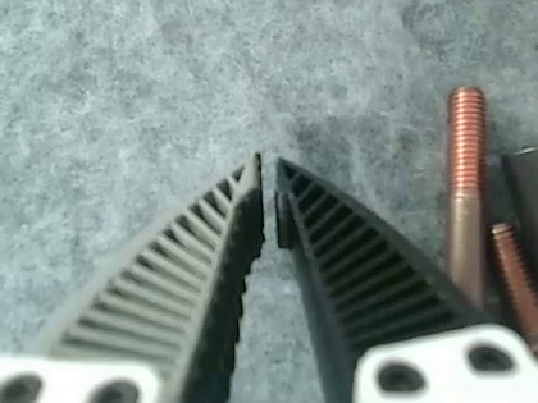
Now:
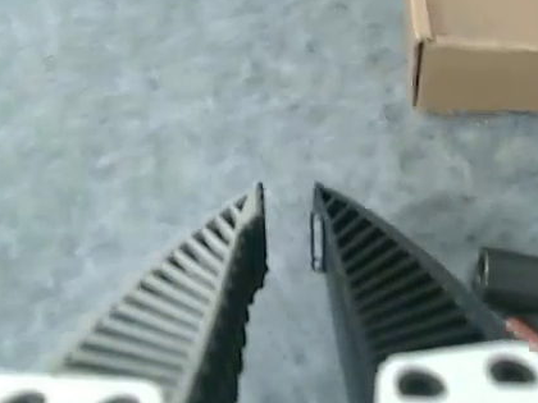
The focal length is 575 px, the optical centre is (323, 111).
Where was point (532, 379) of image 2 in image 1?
on the gripper
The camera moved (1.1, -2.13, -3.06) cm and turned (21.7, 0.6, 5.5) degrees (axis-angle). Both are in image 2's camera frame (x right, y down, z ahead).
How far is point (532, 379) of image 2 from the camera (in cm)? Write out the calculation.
Same point in image 1: it moves with the camera, so can't triangulate
Depth ≈ 7.3 cm
